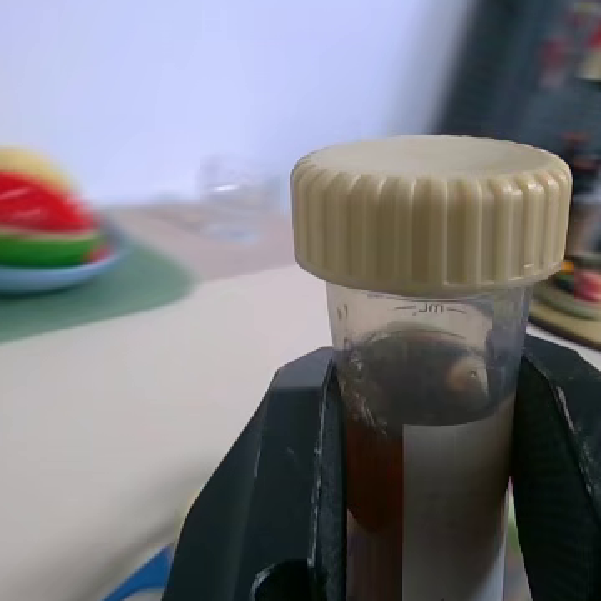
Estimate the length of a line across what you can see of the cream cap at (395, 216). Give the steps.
True span ~ 3.1 cm
Edges: (292, 216), (566, 216)
Span in pixels = 566 - 292 = 274 px
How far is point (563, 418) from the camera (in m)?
0.073
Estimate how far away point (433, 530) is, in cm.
8.3
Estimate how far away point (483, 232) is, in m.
0.068
